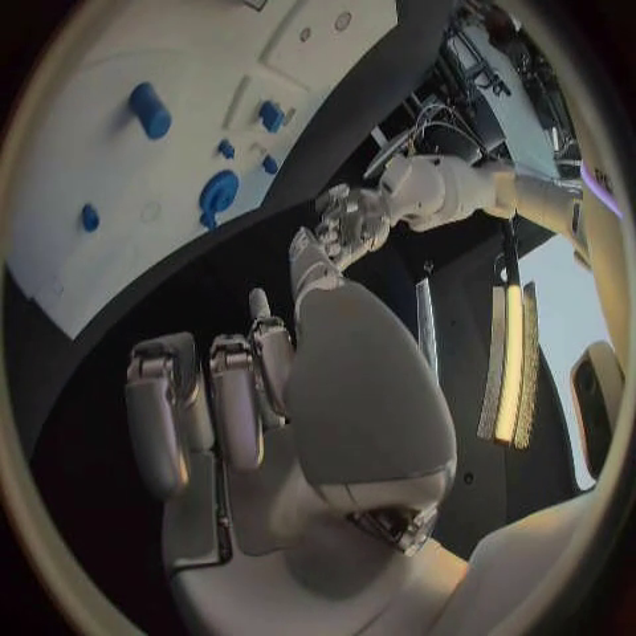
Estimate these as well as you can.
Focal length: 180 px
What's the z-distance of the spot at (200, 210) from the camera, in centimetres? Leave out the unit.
21
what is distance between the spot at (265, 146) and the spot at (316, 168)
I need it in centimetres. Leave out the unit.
29
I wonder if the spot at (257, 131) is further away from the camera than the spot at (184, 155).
yes
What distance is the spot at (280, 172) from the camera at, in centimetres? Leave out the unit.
32
